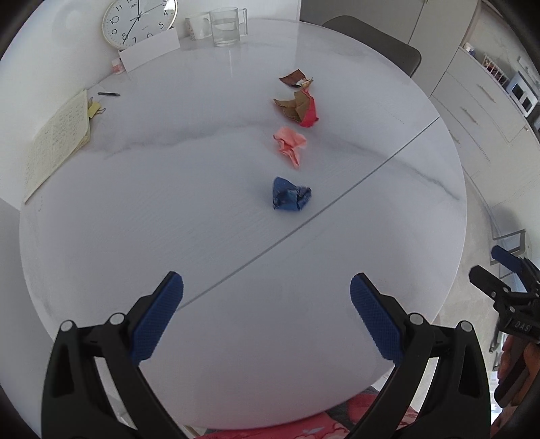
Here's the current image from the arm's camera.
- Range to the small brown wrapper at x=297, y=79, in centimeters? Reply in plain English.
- The range from the camera to the small brown wrapper at x=297, y=79 is 34.8 cm.
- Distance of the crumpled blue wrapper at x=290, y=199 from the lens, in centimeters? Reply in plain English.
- The depth of the crumpled blue wrapper at x=290, y=199 is 24.7 cm.
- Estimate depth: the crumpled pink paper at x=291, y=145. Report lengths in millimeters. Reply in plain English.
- Relative to the camera, the crumpled pink paper at x=291, y=145 sits at a depth of 281 mm.
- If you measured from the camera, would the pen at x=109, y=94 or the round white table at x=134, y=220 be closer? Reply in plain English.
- Of the pen at x=109, y=94 and the round white table at x=134, y=220, the one in front from the camera's view is the round white table.
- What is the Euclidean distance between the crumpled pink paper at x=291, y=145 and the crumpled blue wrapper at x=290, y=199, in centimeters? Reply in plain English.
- The crumpled pink paper at x=291, y=145 and the crumpled blue wrapper at x=290, y=199 are 8.8 cm apart.
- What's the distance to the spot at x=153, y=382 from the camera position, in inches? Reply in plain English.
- The spot at x=153, y=382 has a depth from the camera of 7.0 in.
